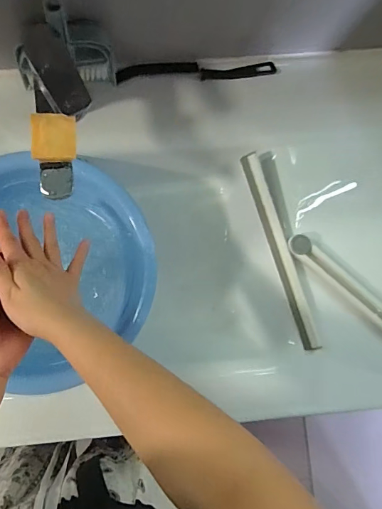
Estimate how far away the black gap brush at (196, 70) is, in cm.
55.8
